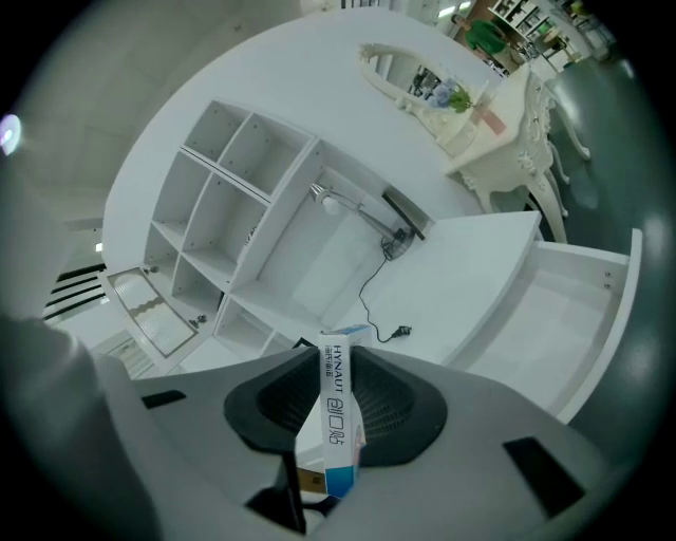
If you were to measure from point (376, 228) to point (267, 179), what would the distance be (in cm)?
59.0

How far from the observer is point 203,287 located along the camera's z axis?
0.807 metres

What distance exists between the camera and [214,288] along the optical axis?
2.663 ft

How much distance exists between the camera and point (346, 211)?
0.739m

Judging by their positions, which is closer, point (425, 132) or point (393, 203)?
point (393, 203)

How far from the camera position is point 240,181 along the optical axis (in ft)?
1.606

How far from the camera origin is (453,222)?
398 mm

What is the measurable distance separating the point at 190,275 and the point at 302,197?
739 mm

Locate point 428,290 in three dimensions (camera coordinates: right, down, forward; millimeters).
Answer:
(218, 50, 350)

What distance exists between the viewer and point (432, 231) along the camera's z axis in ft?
1.583

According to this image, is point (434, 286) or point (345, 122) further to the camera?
point (345, 122)

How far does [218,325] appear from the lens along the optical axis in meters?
0.620

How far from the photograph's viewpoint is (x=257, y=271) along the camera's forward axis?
0.756 meters

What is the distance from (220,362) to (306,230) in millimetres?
748

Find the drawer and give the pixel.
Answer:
(580, 308)

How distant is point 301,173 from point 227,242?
1.846 feet

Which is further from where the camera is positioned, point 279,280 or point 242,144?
point 279,280

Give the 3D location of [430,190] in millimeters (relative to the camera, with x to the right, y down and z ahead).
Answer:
(474, -401, 697)
